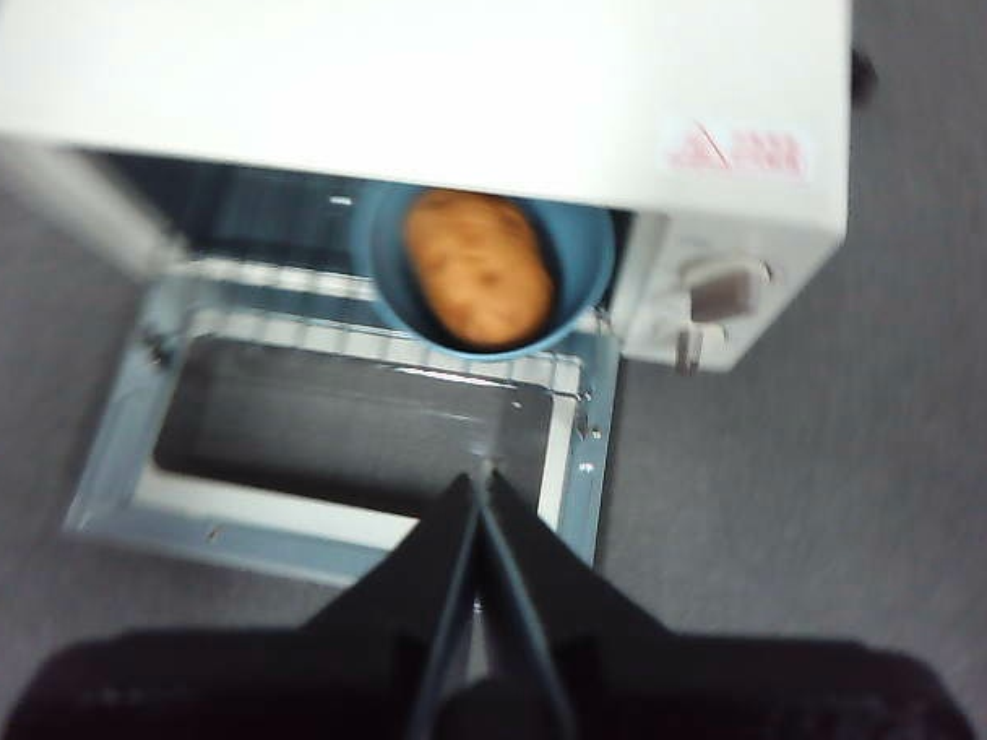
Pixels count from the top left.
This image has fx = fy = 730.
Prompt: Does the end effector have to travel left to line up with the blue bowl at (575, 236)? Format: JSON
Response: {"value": false}

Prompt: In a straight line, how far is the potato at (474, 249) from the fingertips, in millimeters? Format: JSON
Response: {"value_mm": 218}

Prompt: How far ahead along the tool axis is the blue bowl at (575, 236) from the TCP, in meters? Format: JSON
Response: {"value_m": 0.237}

